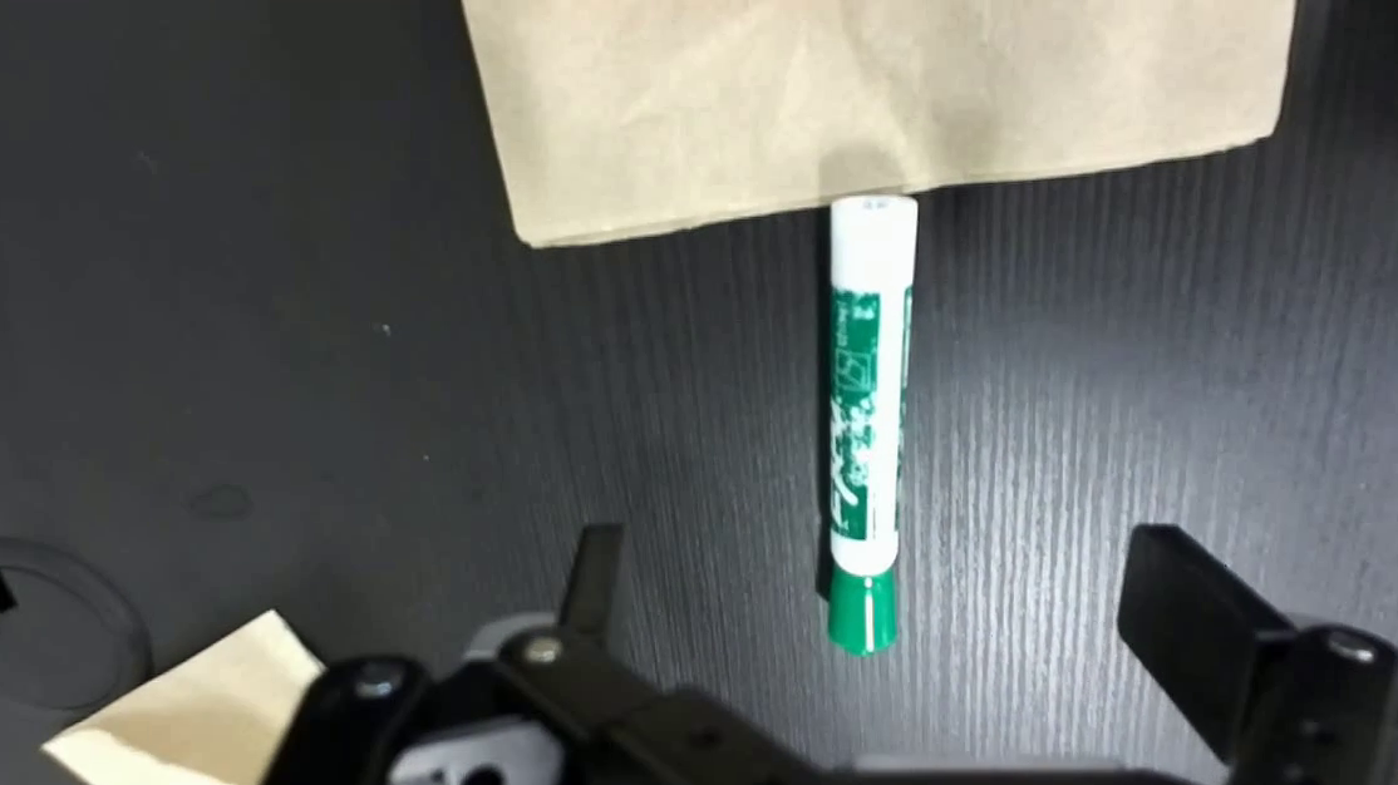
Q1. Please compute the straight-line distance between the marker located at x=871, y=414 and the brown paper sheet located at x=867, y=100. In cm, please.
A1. ~6.8 cm

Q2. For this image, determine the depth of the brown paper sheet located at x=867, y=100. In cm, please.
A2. ~19.3 cm

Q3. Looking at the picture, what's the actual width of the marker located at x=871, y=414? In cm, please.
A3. ~1.7 cm

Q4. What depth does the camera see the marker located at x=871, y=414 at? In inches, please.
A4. ~8.4 in

